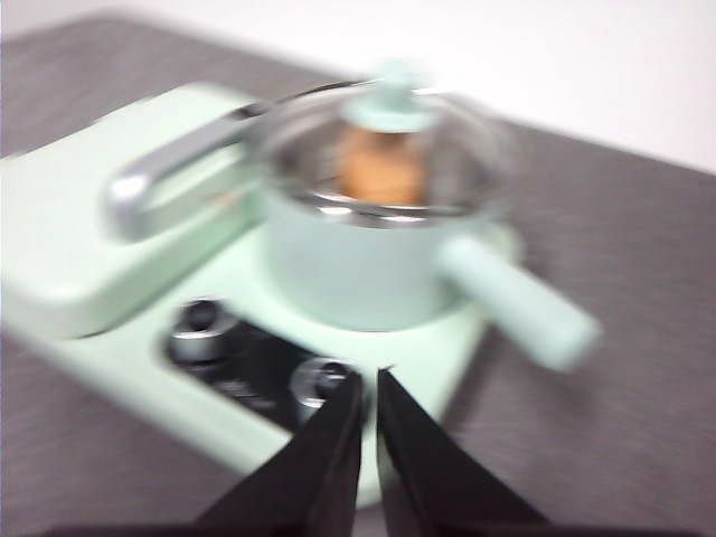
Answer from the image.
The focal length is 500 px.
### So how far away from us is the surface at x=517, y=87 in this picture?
The z-distance from the camera to the surface at x=517, y=87 is 0.664 metres.

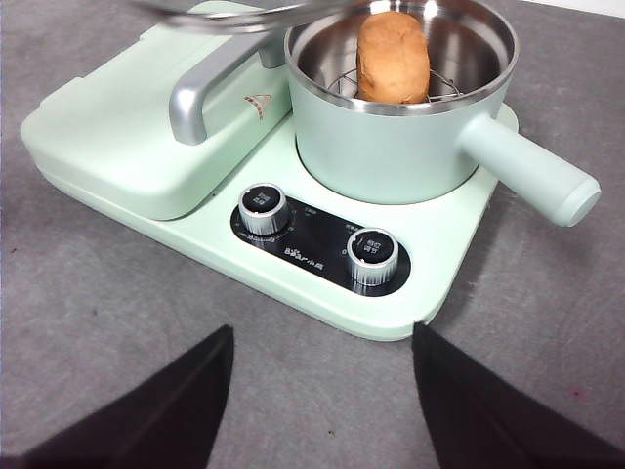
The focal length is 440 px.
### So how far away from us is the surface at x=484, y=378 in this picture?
The z-distance from the camera to the surface at x=484, y=378 is 0.089 metres.

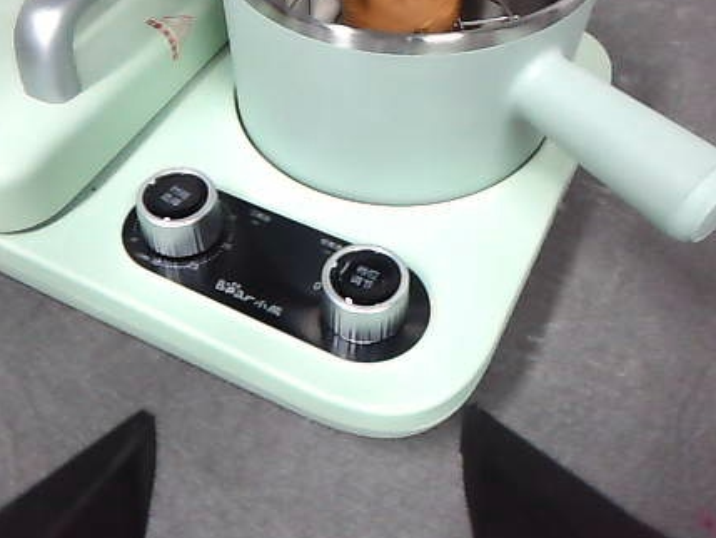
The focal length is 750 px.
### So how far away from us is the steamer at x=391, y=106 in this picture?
The z-distance from the camera to the steamer at x=391, y=106 is 0.283 metres.

